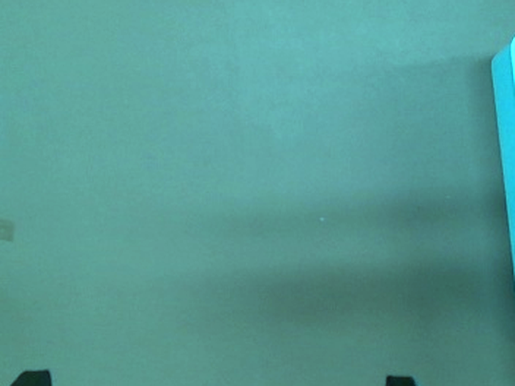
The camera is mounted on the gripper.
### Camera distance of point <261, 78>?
Around 56.0 centimeters

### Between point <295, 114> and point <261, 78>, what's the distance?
Around 5.0 centimeters

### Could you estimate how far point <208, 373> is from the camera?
Around 61.5 centimeters

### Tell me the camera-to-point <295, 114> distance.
Around 56.1 centimeters

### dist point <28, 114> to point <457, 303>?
Around 48.6 centimeters

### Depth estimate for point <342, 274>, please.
Around 57.7 centimeters

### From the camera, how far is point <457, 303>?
Around 56.4 centimeters

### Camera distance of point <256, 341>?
Around 60.1 centimeters

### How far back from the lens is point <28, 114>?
Around 60.3 centimeters

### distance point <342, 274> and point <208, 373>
Around 18.4 centimeters

